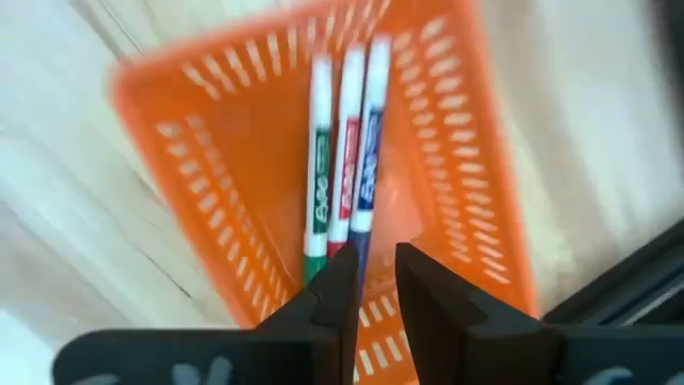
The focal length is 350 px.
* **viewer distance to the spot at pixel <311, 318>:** 6.1 cm
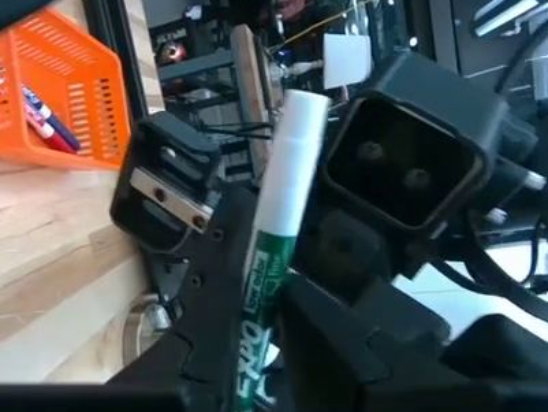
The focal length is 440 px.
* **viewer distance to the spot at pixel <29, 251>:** 31.8 cm
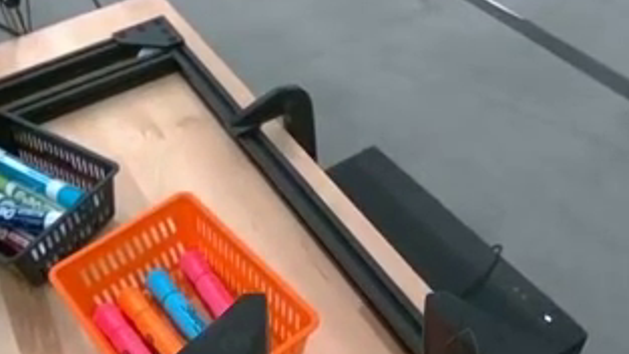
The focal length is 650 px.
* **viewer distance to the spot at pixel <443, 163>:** 178.4 cm
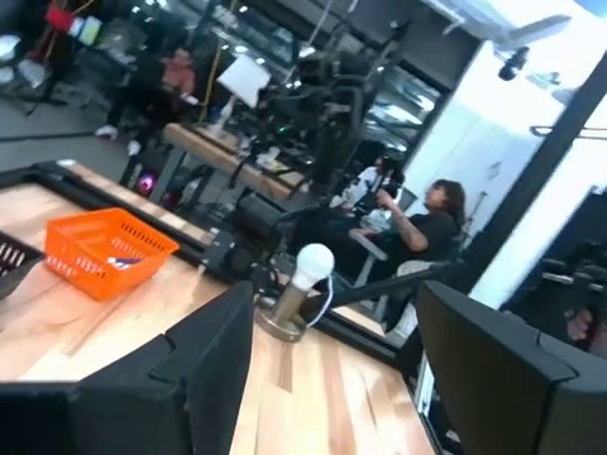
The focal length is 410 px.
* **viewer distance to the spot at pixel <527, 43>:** 393.3 cm
